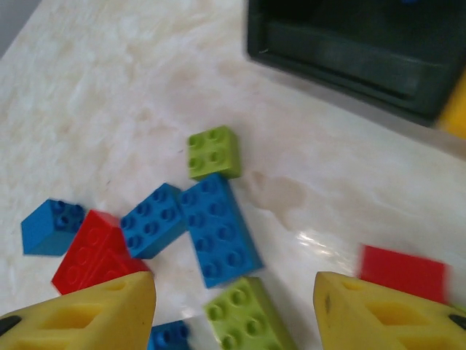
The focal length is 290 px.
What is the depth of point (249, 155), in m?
0.20
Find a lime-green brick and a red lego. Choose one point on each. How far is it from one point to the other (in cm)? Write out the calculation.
Lime-green brick: at (214, 149), depth ≈ 18.9 cm
Red lego: at (418, 276), depth ≈ 11.3 cm
Difference in the image plane ≈ 10.3 cm
Depth difference = 18.9 - 11.3 = 7.6 cm
Straight-line distance = √(difference in the image plane² + depth difference²) = √(10.3² + 7.6²) = 12.8 cm
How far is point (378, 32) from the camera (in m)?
0.18
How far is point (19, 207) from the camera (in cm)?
30.8
